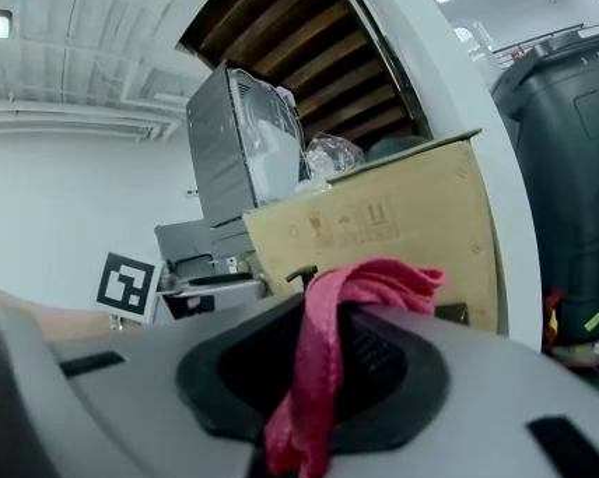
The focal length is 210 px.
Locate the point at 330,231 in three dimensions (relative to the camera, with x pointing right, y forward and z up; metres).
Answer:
(0.058, 0.389, 0.013)

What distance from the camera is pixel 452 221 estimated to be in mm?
269

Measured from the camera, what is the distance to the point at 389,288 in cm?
10.8

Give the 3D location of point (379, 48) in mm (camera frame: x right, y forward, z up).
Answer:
(606, 1135, 1458)

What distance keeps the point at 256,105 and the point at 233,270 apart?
0.89 meters

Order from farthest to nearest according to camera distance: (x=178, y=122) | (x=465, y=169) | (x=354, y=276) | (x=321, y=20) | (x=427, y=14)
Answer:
(x=178, y=122), (x=321, y=20), (x=427, y=14), (x=465, y=169), (x=354, y=276)

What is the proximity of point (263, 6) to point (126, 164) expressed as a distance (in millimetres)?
2177

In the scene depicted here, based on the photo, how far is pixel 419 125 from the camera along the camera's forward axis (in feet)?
5.56

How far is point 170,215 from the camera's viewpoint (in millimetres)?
2337

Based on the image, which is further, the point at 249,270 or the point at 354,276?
the point at 249,270

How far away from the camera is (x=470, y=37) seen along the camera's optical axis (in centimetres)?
90.5

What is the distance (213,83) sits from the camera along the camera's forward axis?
924 millimetres

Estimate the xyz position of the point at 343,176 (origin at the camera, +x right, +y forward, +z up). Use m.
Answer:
(0.071, 0.327, 0.101)

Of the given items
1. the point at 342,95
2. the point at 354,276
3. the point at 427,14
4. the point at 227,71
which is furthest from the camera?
the point at 342,95

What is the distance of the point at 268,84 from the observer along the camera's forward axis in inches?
42.06

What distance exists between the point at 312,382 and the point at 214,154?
1.15 meters

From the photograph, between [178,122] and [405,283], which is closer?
[405,283]

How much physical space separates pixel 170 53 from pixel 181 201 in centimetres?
167.4

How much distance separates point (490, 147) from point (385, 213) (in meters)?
0.34

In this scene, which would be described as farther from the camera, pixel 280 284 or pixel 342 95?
pixel 342 95

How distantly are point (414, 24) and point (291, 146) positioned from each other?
852mm

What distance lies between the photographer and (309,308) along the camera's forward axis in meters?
0.11

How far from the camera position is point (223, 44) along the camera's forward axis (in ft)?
4.18
